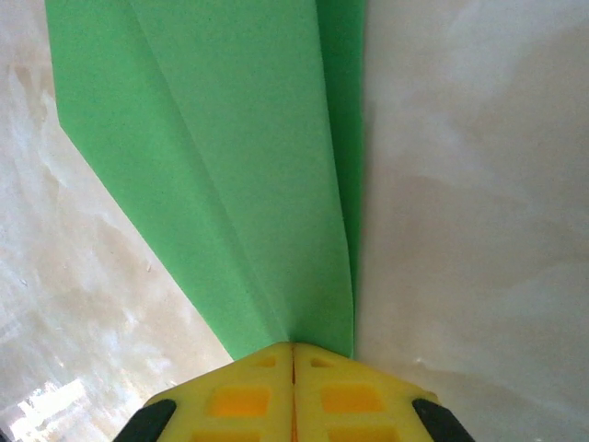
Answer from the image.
### Find the distance between the spot at pixel x=137, y=233 and the camera. Reply in plain English.
The spot at pixel x=137, y=233 is at a depth of 4.6 inches.

### what depth is the spot at pixel x=377, y=266 at
Reply in plain English.
The distance between the lens and the spot at pixel x=377, y=266 is 2.9 inches.

### From the camera, how far is the layered plane located at x=240, y=166? Reply in plain English.
From the lens, the layered plane located at x=240, y=166 is about 3.3 inches away.

### Camera distance of the spot at pixel x=327, y=233? Reply in plain English.
The distance between the lens and the spot at pixel x=327, y=233 is 3.1 inches.

